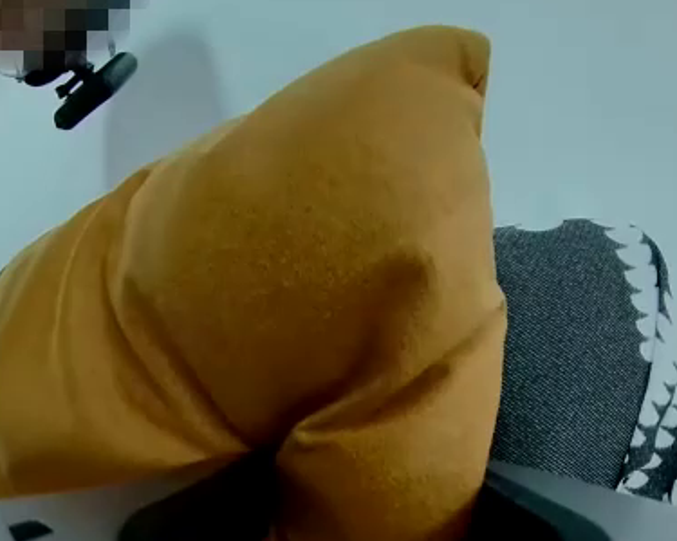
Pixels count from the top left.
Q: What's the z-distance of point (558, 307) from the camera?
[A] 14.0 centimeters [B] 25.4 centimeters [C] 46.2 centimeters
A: A
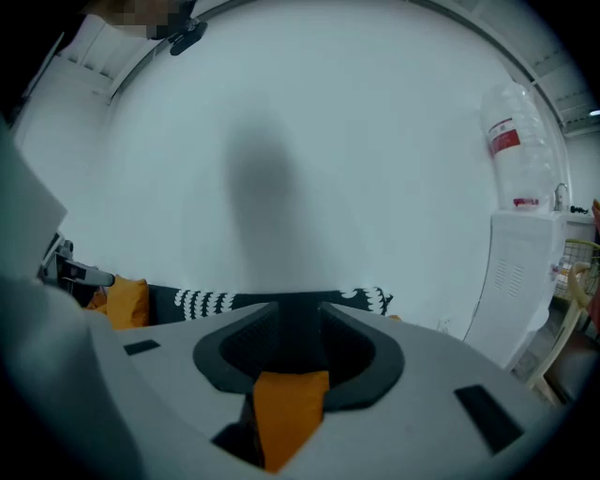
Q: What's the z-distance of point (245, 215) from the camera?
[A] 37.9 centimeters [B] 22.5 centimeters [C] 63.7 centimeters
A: A
